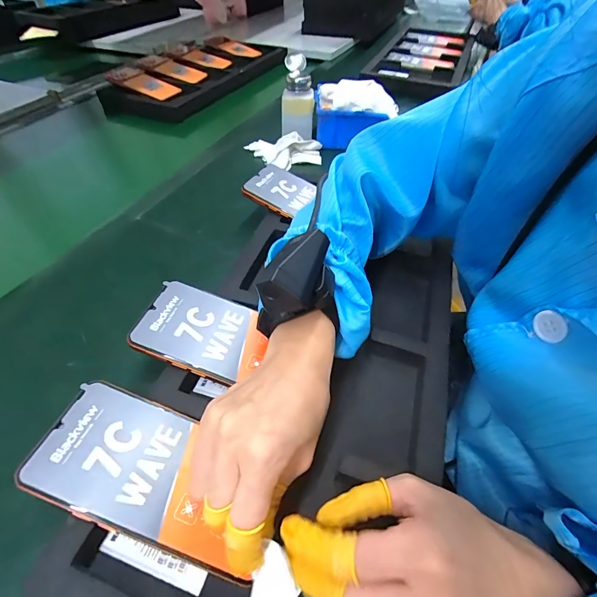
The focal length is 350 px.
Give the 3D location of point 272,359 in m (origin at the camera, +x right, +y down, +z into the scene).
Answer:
(-0.018, 0.043, 0.244)

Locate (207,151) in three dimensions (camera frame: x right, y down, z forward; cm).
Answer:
(-14.7, -23.8, 56.0)

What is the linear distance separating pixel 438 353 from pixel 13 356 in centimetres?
37.9

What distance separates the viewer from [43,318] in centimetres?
34.2

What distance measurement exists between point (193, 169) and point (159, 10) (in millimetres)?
981

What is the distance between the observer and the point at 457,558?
168 mm

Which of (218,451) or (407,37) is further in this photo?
(407,37)

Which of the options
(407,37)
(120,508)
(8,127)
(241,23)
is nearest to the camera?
(120,508)

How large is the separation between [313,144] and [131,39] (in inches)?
33.29

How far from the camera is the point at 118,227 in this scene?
1.439 feet

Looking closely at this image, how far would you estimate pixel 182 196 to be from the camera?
0.48 meters

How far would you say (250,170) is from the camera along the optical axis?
21.54 inches

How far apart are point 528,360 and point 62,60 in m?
1.29

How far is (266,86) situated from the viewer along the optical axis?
2.737ft

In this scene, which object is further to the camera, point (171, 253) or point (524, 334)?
point (171, 253)

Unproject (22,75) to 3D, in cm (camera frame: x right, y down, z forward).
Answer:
(-74.6, -60.3, 93.4)

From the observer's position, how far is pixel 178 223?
0.45 m

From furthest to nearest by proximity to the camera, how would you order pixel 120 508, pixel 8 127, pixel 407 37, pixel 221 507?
pixel 407 37, pixel 8 127, pixel 120 508, pixel 221 507

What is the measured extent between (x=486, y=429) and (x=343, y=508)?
0.15 meters

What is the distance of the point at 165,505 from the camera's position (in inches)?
8.64

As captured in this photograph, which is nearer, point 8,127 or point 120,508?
point 120,508

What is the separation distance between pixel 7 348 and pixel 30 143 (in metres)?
0.56

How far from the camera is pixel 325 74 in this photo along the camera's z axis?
893 mm
